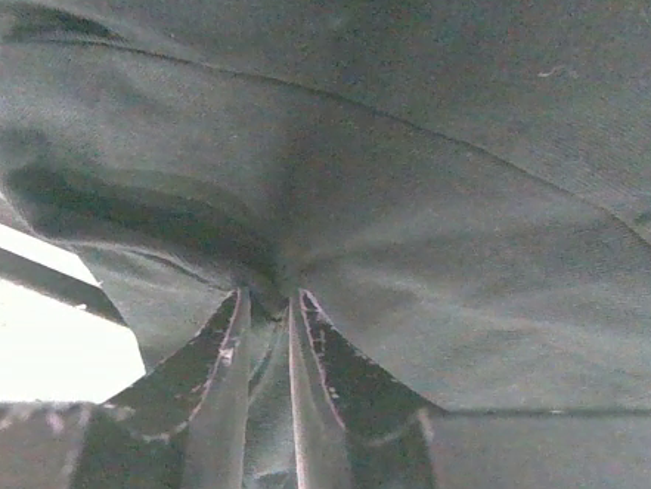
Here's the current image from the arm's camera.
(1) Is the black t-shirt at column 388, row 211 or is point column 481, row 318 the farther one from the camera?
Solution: Point column 481, row 318.
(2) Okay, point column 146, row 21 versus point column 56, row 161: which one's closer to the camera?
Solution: Point column 146, row 21.
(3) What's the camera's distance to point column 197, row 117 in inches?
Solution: ~5.3 inches.
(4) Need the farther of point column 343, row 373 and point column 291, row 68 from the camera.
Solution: Point column 291, row 68.
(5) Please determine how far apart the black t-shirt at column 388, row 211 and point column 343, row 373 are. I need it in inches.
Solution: ~2.5 inches.
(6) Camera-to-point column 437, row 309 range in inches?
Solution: ~7.0 inches.
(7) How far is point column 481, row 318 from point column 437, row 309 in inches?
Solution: ~0.6 inches.
